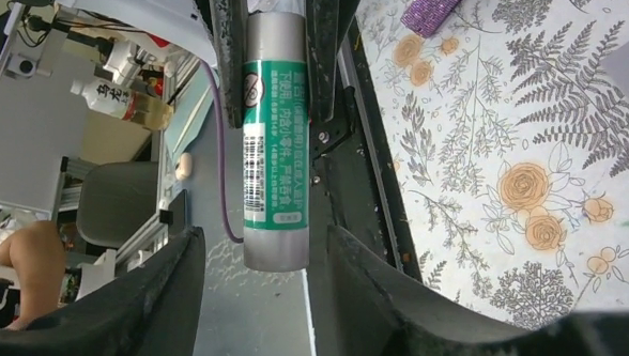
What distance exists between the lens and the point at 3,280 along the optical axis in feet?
2.660

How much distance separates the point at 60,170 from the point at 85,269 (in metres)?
1.326

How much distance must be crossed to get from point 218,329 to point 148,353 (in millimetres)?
636

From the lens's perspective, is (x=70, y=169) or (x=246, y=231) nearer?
(x=246, y=231)

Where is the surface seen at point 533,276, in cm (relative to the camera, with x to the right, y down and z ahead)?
(16.4, 7.4, 36.6)

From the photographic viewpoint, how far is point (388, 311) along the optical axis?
8.0 cm

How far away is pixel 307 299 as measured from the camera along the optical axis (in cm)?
54.4

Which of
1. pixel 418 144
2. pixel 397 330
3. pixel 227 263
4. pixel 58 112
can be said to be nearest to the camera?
pixel 397 330

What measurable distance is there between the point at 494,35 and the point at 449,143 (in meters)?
0.108

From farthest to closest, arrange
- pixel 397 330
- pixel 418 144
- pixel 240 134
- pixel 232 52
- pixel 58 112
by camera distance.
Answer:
pixel 58 112, pixel 240 134, pixel 418 144, pixel 232 52, pixel 397 330

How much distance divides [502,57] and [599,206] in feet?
0.530

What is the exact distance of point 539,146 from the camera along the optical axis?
389 millimetres

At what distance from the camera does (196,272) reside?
0.126 m

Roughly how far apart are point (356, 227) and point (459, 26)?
234mm

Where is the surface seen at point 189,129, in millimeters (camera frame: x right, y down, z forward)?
(-263, -101, 953)

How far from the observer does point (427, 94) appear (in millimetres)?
493

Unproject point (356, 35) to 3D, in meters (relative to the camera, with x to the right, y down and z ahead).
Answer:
(0.053, -0.185, 0.609)

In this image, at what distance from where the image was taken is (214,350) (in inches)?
26.39

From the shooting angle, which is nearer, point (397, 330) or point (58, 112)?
point (397, 330)

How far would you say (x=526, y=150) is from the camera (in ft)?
1.298

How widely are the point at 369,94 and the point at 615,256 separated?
0.310m

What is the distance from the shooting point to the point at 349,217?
530 mm

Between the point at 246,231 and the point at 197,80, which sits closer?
the point at 246,231
